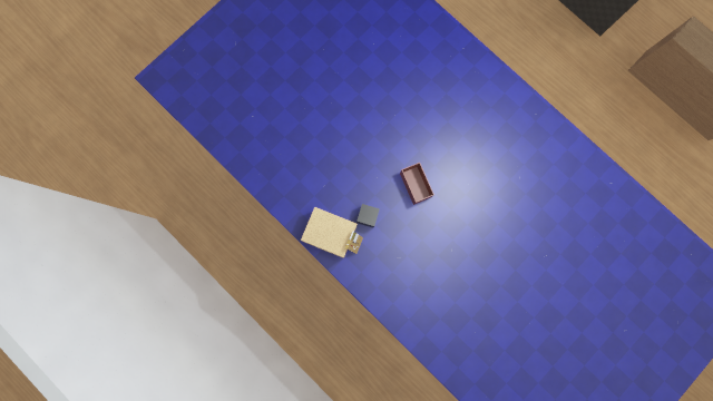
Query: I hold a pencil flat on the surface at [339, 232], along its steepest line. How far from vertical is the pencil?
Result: 90°
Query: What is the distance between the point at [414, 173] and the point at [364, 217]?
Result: 167 mm
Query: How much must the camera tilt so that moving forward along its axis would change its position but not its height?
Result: 81°
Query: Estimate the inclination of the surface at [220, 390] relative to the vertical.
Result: 0°
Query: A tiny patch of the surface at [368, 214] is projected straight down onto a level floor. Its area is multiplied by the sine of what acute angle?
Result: 90°
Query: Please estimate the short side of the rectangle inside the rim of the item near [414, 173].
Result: 42 mm
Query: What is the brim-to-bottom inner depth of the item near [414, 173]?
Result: 40 mm
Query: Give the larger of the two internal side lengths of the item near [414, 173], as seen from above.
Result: 78 mm
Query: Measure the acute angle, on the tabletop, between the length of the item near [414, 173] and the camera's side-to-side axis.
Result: 67°
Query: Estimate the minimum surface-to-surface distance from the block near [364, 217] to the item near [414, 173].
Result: 81 mm
